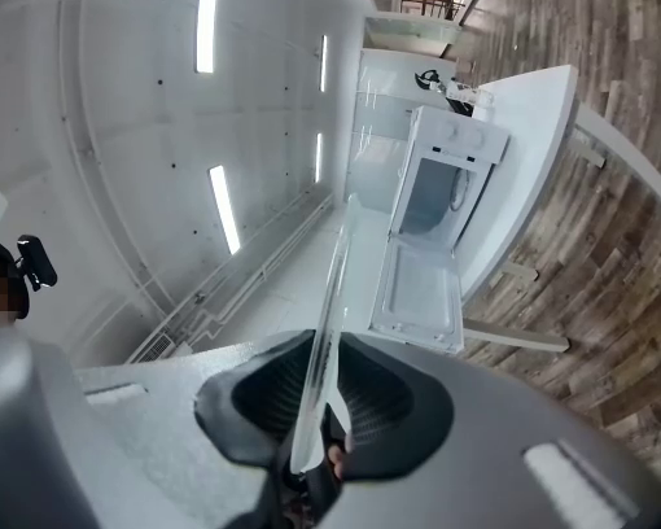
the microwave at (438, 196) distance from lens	66.0 cm
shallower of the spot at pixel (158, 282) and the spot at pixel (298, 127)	the spot at pixel (158, 282)
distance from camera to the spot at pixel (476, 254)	44.4 cm
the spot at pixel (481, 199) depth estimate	44.9 cm
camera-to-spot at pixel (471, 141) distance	33.5 cm
